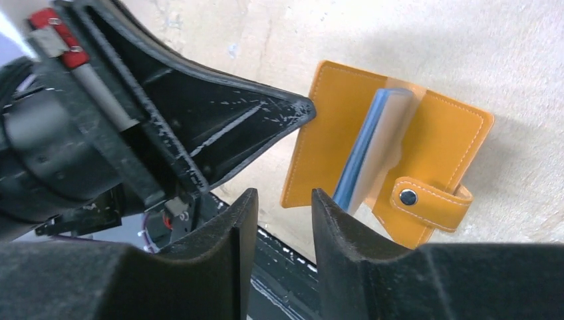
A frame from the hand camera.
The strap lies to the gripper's right.
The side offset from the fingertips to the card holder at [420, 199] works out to 7.3 cm to the right.
